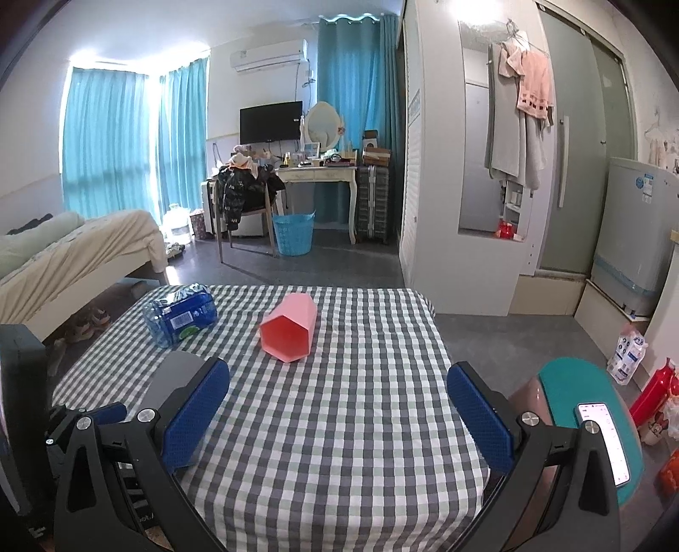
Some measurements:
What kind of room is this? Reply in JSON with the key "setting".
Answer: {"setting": "bedroom"}
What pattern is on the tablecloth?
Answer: black and white checks
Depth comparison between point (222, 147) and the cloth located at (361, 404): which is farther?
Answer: Point (222, 147) is the more distant one.
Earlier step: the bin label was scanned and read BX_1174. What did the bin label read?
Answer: BX_1174
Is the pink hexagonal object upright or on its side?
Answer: on its side
